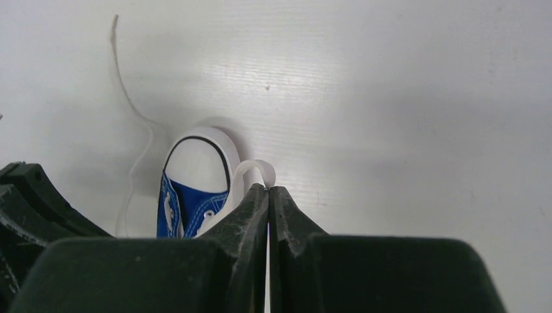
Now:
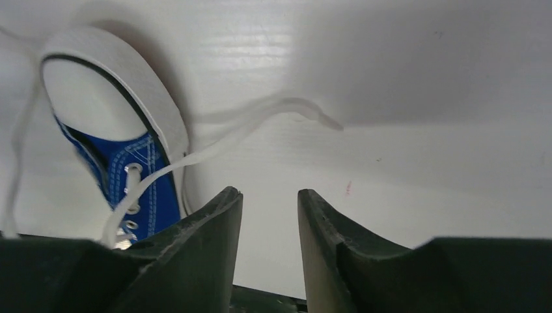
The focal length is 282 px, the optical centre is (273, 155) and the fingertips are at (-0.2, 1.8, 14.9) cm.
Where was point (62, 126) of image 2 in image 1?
[167, 179]
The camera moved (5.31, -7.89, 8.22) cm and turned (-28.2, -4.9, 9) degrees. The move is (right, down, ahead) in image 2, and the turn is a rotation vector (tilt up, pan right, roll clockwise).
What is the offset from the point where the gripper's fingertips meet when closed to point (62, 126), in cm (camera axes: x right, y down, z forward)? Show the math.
Same point in image 1: (167, 179)
Lens distortion: small
With the camera's turn undone = (167, 179) rotated by (28.2, 4.9, -9) degrees = (182, 51)
Shift in x = 182 - 62 = 120 px
Pixels from centre = 182 - 273 = -91 px
Depth = (focal length * move right - pixels from centre * move ahead) / shift = (282 * 5.31 - (-91) * 8.22) / 120 = (1497.42 - (-748.02)) / 120 = 2245.44 / 120 = 18.7 cm
Right of the camera ≈ -14.2 cm
Down from the camera ≈ -2.0 cm
Offset = (right, down, depth) - fingertips = (-14.2, -2.0, 18.7) - (-0.2, 1.8, 14.9) = (-14.0, -3.8, 3.8) cm
If I closed now, would that point be between the fingertips? no
